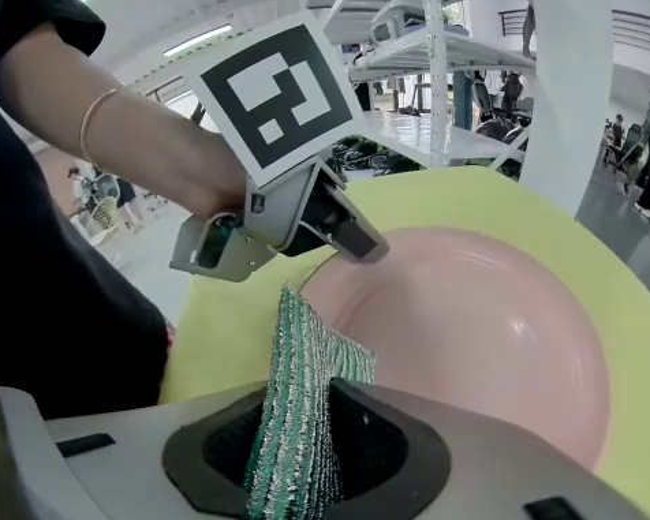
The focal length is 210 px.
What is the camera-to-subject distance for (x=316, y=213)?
137 millimetres

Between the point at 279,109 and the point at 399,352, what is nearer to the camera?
the point at 279,109

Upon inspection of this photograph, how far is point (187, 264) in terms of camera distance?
0.128 m

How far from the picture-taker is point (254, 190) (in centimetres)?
9.5

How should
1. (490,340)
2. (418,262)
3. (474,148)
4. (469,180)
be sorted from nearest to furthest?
1. (490,340)
2. (418,262)
3. (469,180)
4. (474,148)

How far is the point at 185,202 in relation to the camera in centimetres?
11.3

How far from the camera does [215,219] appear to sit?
0.121 metres

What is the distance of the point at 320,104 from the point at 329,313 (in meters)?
0.145

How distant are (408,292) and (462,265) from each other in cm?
6.7

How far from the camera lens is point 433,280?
19.0cm

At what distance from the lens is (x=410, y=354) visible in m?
0.148

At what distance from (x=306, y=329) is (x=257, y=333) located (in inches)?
3.85

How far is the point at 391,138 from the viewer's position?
930 millimetres

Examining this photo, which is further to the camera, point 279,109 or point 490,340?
point 490,340

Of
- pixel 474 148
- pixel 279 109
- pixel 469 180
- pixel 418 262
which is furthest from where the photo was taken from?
pixel 474 148

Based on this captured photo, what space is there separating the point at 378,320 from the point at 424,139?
1.008m

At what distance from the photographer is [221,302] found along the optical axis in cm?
21.1

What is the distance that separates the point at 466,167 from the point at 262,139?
20.35 inches

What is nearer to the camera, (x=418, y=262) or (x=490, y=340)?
(x=490, y=340)

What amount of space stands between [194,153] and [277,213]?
0.197 feet

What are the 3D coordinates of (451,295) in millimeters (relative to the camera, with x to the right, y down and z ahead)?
(119, 31, 177)

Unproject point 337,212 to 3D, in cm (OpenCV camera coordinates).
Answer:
(0.9, -3.3, 14.2)

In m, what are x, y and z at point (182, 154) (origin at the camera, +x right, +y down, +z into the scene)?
(-0.078, -0.061, 0.094)
